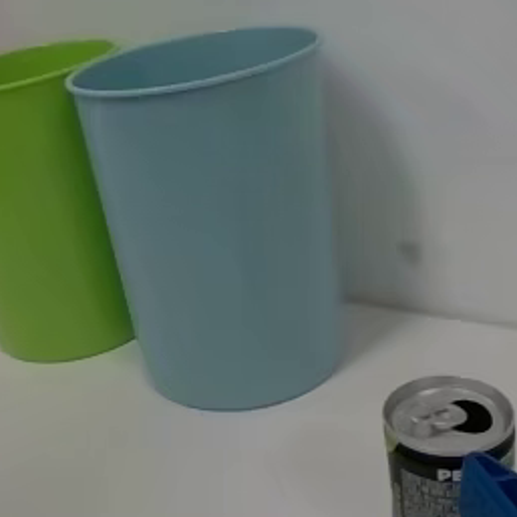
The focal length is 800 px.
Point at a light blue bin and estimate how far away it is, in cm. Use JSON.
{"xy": [216, 190], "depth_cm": 47.0}
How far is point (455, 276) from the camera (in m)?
0.58
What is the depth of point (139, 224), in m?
0.50
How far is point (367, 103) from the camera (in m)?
0.56
